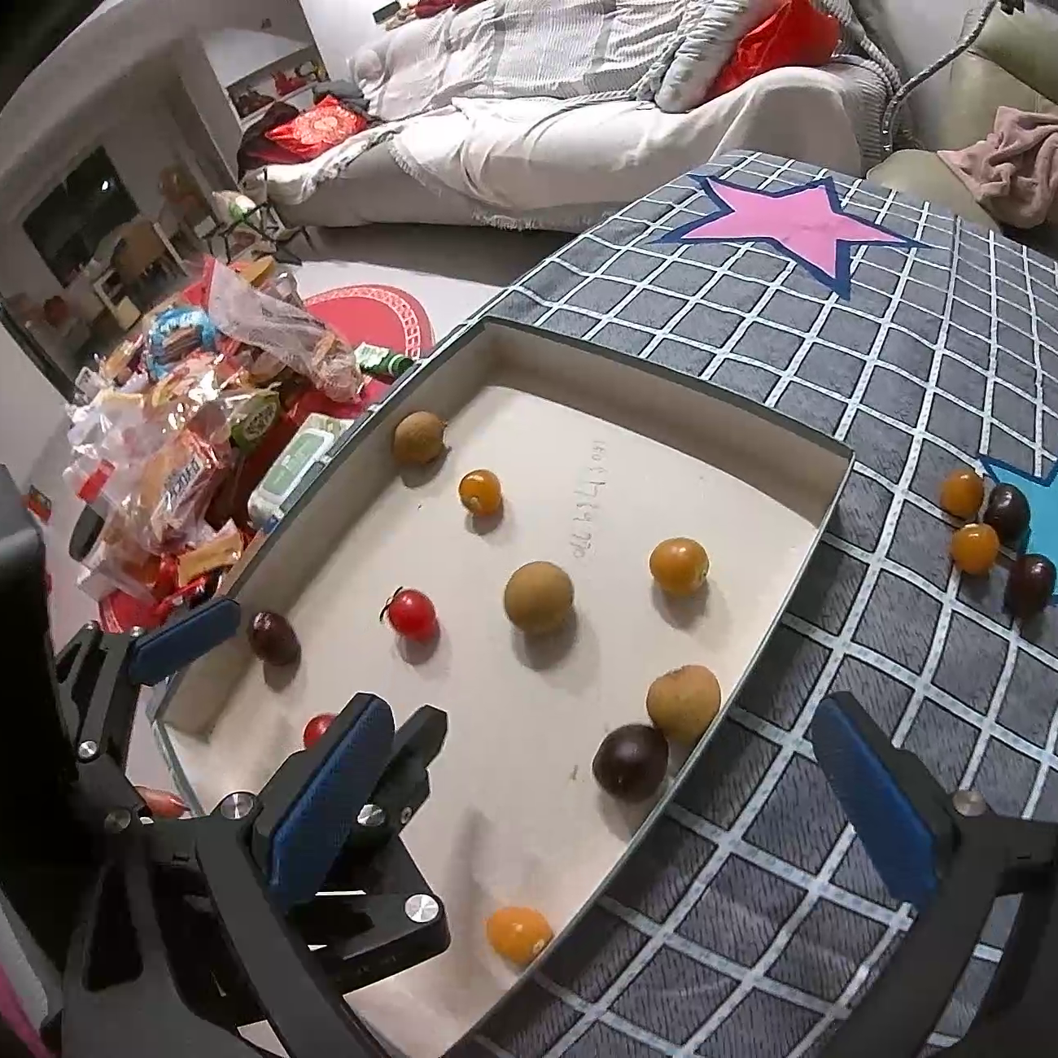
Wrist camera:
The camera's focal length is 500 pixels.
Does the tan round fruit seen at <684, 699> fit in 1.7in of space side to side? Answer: Yes
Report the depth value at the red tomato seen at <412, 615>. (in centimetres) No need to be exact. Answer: 19cm
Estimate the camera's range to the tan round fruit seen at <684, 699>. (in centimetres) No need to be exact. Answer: 16cm
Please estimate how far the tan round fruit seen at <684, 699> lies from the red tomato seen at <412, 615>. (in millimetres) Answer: 111mm
